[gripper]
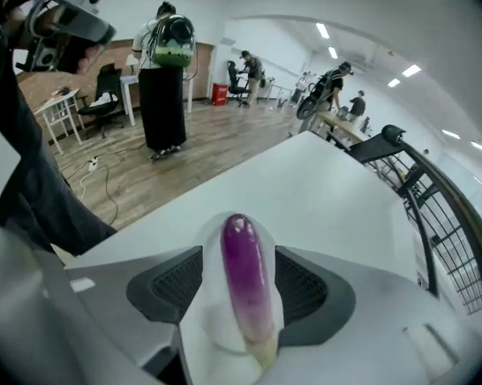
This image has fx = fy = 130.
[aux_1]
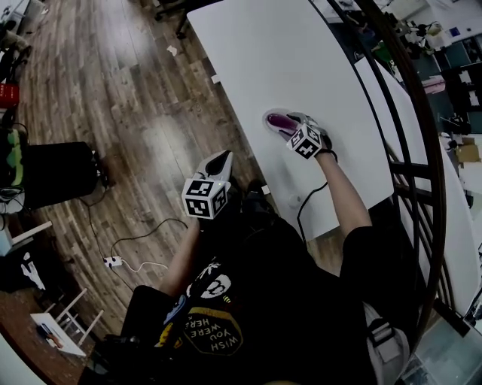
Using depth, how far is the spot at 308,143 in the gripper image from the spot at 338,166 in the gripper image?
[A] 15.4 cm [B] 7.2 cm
A
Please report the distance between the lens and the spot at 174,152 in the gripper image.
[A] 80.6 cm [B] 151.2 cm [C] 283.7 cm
B
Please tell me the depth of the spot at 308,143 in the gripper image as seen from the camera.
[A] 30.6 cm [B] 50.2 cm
B
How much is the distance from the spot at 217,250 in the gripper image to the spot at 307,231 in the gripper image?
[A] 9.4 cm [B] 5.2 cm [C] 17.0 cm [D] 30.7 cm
C
